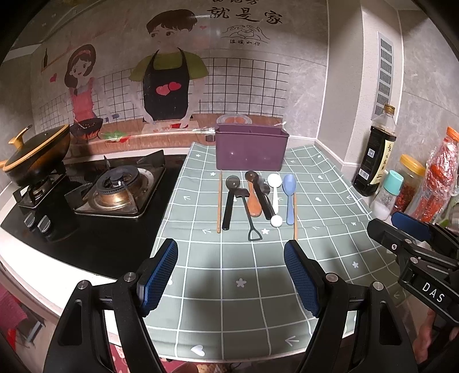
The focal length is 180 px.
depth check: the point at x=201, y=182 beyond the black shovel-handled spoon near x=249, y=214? Yes
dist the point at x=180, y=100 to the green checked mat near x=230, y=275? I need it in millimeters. 533 mm
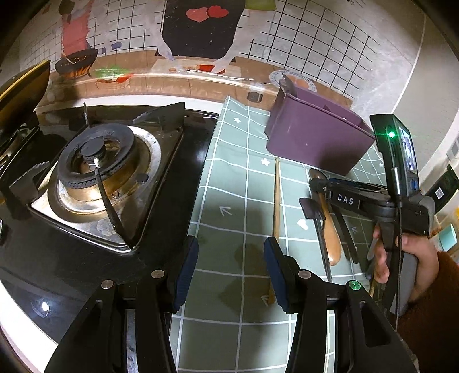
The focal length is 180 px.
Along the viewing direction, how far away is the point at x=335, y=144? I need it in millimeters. 242 mm
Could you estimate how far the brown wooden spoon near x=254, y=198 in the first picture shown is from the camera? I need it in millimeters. 366 mm
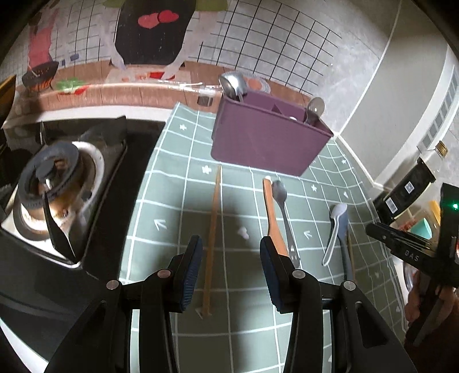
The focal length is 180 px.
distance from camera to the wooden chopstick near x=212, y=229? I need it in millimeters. 202 mm
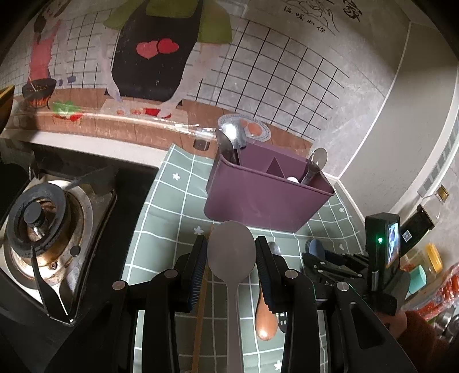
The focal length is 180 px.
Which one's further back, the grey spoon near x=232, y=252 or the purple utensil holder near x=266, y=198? The purple utensil holder
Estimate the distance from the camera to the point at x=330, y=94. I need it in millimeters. 294 mm
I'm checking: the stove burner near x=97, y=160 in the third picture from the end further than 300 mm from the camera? No
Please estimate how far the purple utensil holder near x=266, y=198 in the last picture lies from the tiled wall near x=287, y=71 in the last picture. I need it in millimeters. 252 mm
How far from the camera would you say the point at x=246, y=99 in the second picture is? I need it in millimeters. 361 mm
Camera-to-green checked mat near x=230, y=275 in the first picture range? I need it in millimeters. 227 mm
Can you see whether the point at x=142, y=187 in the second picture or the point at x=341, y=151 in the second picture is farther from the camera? The point at x=341, y=151 in the second picture
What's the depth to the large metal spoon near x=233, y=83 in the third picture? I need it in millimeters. 241 mm
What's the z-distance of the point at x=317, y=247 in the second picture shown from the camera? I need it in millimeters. 188 mm
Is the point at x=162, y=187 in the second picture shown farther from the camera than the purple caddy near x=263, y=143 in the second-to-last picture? No
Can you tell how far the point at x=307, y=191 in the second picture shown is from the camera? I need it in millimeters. 243 mm
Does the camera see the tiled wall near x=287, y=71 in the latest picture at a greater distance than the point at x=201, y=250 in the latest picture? Yes
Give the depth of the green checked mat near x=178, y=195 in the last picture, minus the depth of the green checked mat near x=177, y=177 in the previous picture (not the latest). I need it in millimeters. 42 mm
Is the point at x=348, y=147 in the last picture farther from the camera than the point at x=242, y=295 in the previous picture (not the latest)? Yes
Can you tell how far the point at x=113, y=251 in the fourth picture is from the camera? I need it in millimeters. 171 mm
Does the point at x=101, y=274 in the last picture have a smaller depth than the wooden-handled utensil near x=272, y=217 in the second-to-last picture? Yes
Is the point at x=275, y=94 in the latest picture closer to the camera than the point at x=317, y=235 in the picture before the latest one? No
